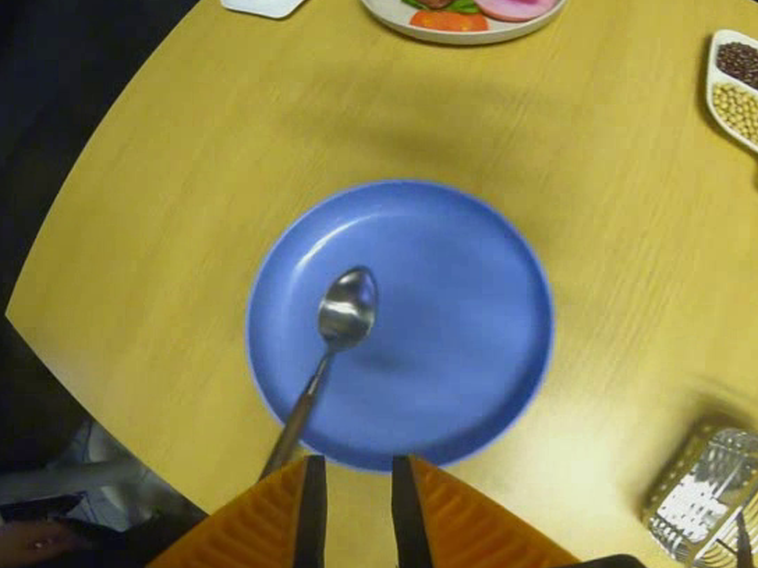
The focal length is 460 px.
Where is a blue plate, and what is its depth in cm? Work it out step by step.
Pixel: (474, 256)
Edges: (245, 325), (553, 325)
Span in the image = 553 - 245 = 308 px
Real span ~ 20.8 cm
Distance = focal length * real span / span in the image = 460 * 20.8 / 308 = 31.1 cm
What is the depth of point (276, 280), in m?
0.325
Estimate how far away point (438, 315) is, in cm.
30.2
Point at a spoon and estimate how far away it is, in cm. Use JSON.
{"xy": [333, 341], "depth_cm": 31.7}
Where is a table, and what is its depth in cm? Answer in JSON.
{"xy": [629, 187], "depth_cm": 28.6}
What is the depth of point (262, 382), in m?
0.306
